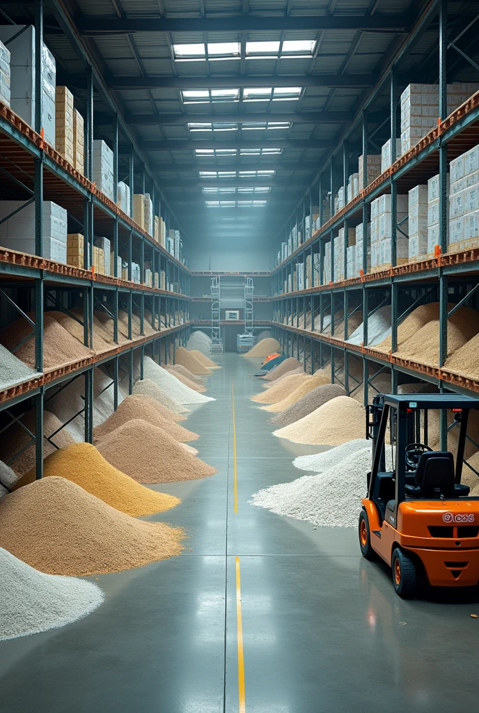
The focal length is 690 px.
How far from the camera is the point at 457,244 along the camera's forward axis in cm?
1029

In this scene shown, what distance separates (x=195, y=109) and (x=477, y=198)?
489 inches

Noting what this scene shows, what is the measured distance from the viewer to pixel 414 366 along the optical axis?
11.8 metres

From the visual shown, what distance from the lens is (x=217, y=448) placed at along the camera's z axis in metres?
15.4

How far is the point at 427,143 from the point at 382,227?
361 centimetres

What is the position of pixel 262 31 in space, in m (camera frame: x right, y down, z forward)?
(0.47, -6.56, 13.88)

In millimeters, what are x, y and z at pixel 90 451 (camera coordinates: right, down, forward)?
(-2321, 1477, 10688)

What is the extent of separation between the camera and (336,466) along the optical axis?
1099 cm

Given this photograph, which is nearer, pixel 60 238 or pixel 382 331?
pixel 60 238

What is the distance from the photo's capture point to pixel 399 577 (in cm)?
703

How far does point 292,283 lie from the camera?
35.5 meters

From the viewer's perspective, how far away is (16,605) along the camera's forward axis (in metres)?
6.27

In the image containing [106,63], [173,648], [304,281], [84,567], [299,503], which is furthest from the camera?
[304,281]

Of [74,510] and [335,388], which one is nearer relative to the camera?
[74,510]

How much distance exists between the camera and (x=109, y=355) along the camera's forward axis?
15.6m

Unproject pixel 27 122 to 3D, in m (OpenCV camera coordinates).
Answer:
(-3.04, -3.35, 9.85)

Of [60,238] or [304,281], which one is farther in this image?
[304,281]

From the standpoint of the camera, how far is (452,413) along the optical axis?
40.5ft

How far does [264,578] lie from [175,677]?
238 cm

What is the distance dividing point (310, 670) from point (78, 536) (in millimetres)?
3583

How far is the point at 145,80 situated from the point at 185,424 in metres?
8.74

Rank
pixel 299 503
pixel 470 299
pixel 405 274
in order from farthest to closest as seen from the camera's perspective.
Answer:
pixel 470 299 → pixel 405 274 → pixel 299 503

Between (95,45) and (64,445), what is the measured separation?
854 centimetres
